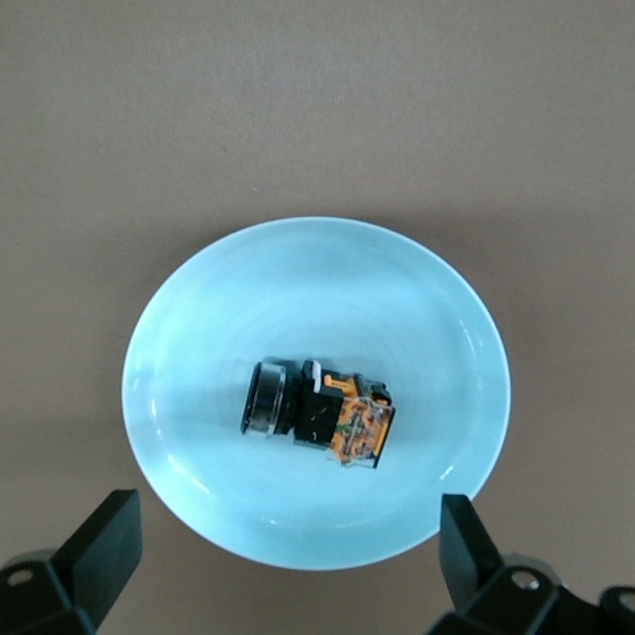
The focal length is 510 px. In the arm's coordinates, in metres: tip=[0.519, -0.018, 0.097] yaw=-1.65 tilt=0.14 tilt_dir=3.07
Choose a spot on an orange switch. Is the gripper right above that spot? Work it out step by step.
Orange switch: pixel (323, 413)
Going straight down, the gripper lands at: (302, 411)
Gap right in the image ~ 0.009 m
Gap up in the image ~ -0.001 m
Image right, in the arm's axes = (cos(yaw), sin(yaw)) = (cos(-1.65), sin(-1.65)) = (-0.079, -0.997)
Image up, in the arm's axes = (-sin(yaw), cos(yaw)) = (0.997, -0.079)
Move = gap right * image right + gap up * image up = 0.009 * (-0.079, -0.997) + (-0.001) * (0.997, -0.079) = (-0.002, -0.009) m
Goal = tip + move = (0.519, -0.018) + (-0.002, -0.009) = (0.517, -0.027) m
Length of the move = sqrt((-0.002)**2 + (-0.009)**2) = 0.009 m
Lined up (within 0.02 m)? 0.009 < 0.02, so yes
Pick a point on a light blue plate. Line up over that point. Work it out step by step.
Light blue plate: pixel (207, 344)
Going straight down, the gripper lands at: (302, 411)
Gap right in the image ~ -0.047 m
Gap up in the image ~ 0.024 m
Image right, in the arm's axes = (cos(yaw), sin(yaw)) = (cos(-1.65), sin(-1.65)) = (-0.079, -0.997)
Image up, in the arm's axes = (-sin(yaw), cos(yaw)) = (0.997, -0.079)
Move = gap right * image right + gap up * image up = -0.047 * (-0.079, -0.997) + 0.024 * (0.997, -0.079) = (0.028, 0.045) m
Goal = tip + move = (0.519, -0.018) + (0.028, 0.045) = (0.547, 0.027) m
Length of the move = sqrt(0.028**2 + 0.045**2) = 0.053 m
Lined up before moving (within 0.02 m)? 0.053 >= 0.02, so no
